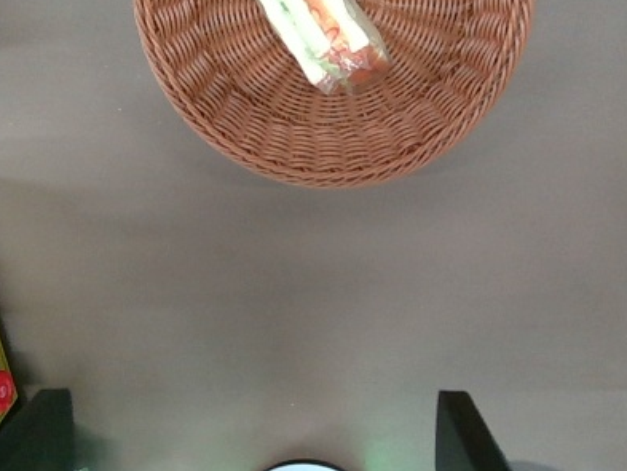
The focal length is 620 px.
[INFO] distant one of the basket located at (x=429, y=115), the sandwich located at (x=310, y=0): The basket.
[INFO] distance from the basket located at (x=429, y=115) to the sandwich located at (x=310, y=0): 14.8cm.
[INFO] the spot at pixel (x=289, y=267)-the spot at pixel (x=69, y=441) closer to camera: The spot at pixel (x=69, y=441).
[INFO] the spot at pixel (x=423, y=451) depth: 69.8cm.
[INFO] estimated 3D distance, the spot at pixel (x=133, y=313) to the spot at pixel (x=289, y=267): 17.2cm.
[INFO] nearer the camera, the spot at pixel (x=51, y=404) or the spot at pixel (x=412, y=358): The spot at pixel (x=51, y=404).
